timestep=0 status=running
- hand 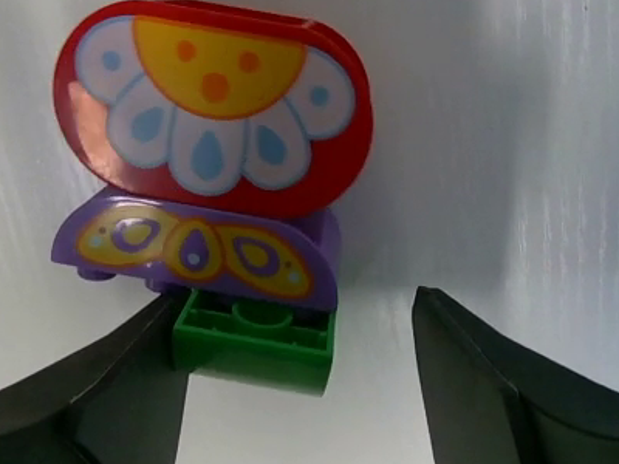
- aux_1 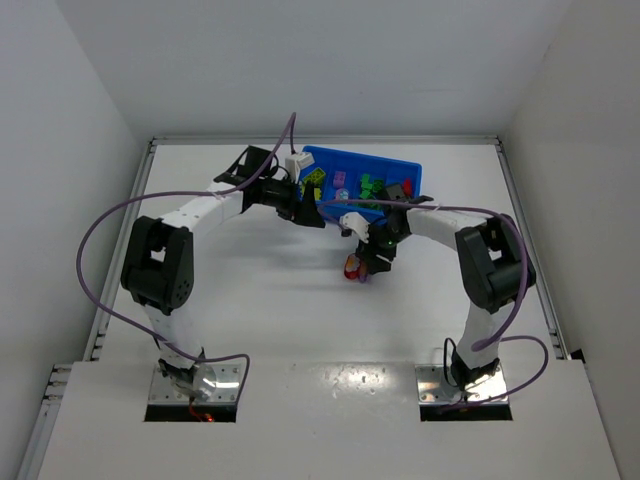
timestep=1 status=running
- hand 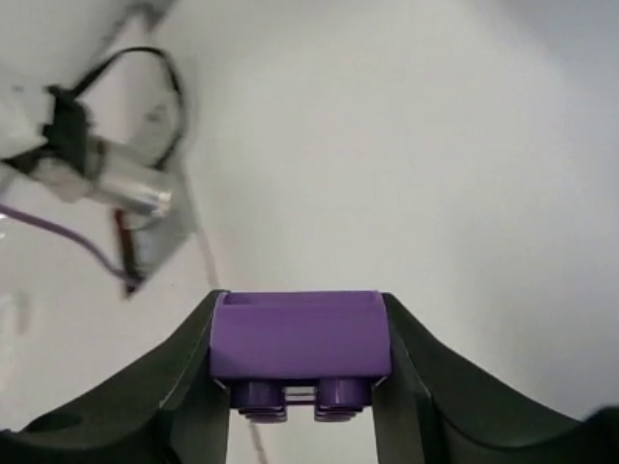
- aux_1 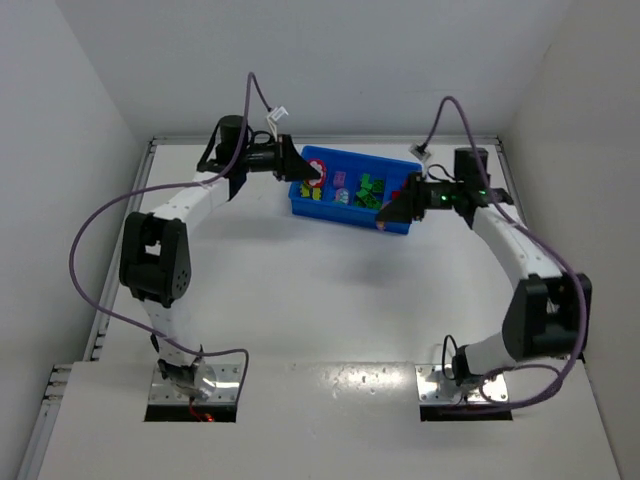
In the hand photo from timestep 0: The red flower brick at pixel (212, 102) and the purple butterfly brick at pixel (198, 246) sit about 3.0 cm from each other.
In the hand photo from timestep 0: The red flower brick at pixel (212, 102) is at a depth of 11.4 cm.
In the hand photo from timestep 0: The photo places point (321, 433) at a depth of 18.1 cm.
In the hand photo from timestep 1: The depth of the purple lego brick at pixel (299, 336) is 11.4 cm.
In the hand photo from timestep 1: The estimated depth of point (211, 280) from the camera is 56.6 cm.
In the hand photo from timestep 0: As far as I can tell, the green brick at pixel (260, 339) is 12.6 cm from the camera.
